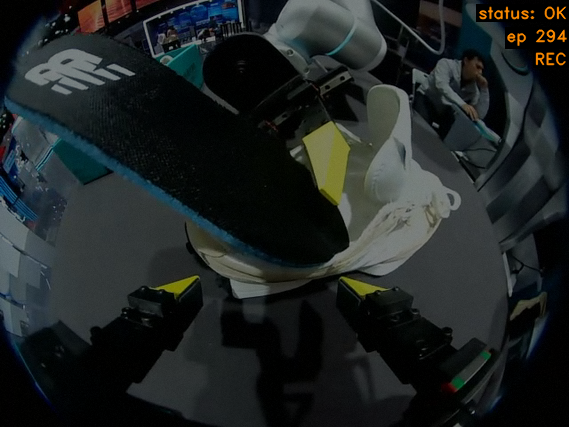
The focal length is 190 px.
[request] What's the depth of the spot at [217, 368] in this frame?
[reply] Approximately 134 millimetres.
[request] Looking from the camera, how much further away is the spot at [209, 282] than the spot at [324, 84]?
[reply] Approximately 60 millimetres.
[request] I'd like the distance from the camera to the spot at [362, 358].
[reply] Around 136 millimetres.
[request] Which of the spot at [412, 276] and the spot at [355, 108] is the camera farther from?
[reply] the spot at [355, 108]
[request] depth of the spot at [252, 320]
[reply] It's 163 millimetres away.
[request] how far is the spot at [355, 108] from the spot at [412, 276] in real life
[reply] I get 357 millimetres.
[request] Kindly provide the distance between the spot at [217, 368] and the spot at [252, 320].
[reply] I get 69 millimetres.
